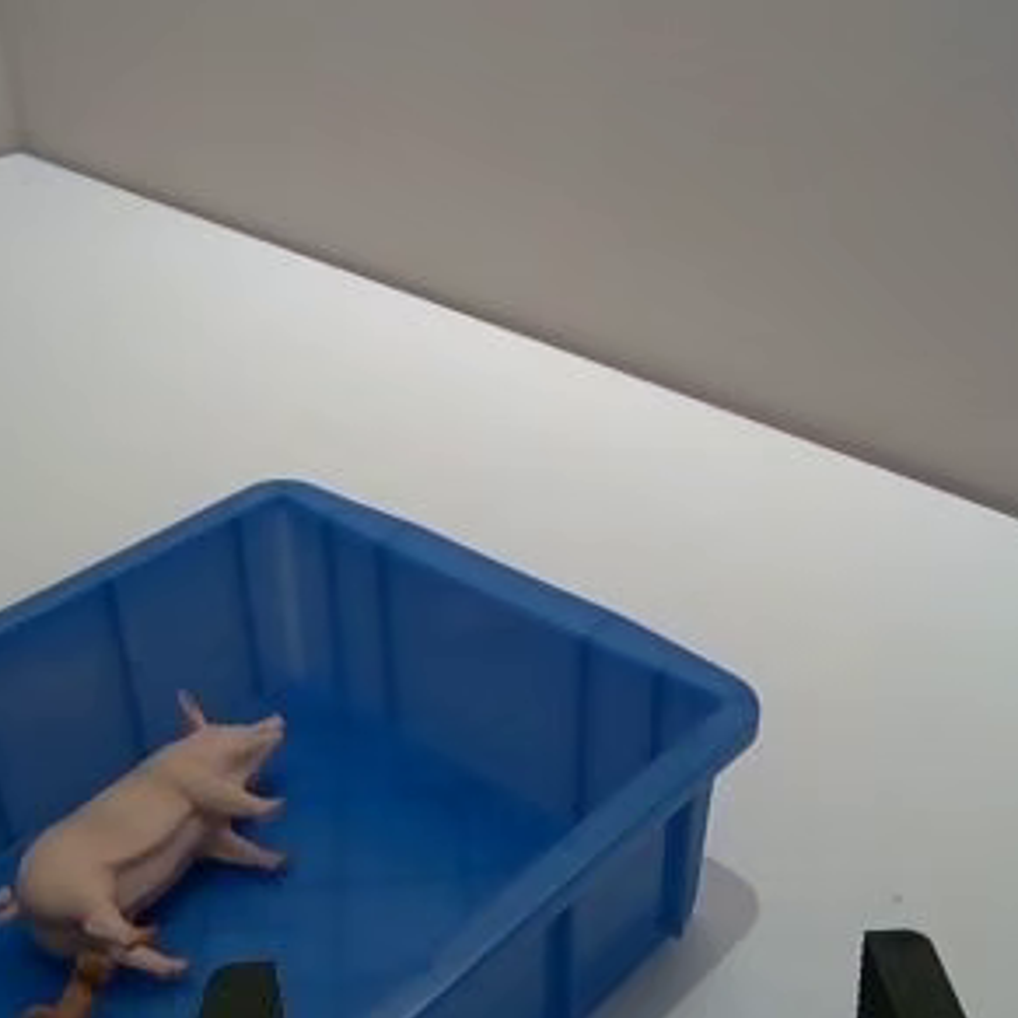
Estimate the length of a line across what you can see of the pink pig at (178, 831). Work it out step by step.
Actual size ≈ 9.0 cm
Edges: (66, 953), (282, 720)
Apparent size = √((282 - 66)² + (953 - 720)²) = 318 px
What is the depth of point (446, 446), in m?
0.59
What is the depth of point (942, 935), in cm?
37.0
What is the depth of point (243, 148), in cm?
78.1
